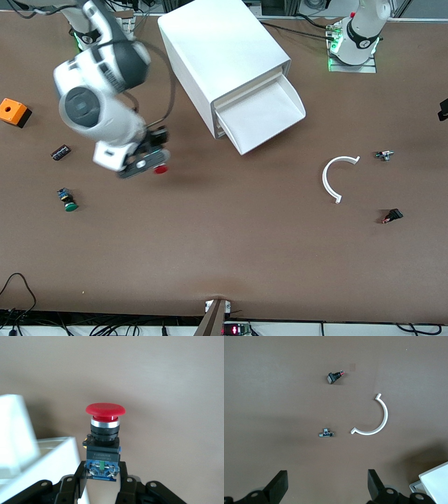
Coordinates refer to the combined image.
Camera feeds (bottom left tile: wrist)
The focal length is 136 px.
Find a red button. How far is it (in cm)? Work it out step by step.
Pixel: (104, 409)
Opposite edges: (86, 412), (125, 412)
Size in the image = 125 - 86 = 39 px
Physical size: about 3.8 cm
Distance = focal length * physical size / size in the image = 136 * 3.8 / 39 = 13.3 cm
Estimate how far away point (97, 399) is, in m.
0.393
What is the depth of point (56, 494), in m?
0.107
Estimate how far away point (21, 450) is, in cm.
30.6
